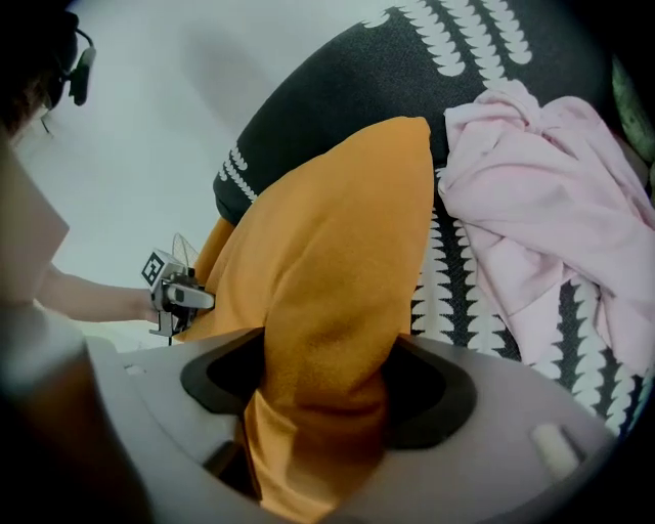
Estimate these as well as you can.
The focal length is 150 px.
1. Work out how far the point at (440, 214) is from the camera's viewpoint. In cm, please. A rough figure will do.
It's about 23 centimeters away.
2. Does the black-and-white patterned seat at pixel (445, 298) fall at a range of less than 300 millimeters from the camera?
Yes
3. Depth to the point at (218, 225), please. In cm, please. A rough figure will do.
It's about 63 centimeters away.
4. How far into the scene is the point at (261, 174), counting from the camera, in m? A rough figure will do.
It's 0.41 meters away.
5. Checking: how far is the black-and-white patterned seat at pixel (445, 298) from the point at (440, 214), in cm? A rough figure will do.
They're about 15 centimeters apart.
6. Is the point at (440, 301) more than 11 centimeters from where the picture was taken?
Yes
